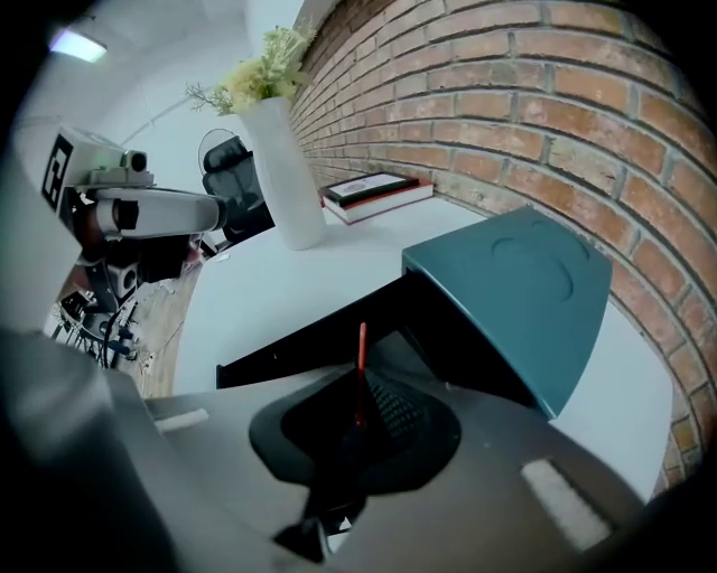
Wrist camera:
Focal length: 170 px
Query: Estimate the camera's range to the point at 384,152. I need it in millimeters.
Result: ~466 mm
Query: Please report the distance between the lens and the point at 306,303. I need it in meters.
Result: ~0.207 m
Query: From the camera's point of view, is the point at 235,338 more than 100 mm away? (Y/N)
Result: Y
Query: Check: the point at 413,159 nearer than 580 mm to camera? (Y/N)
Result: Y
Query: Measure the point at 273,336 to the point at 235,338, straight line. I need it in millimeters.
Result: ~60 mm
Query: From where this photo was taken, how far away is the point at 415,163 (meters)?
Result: ~0.391 m
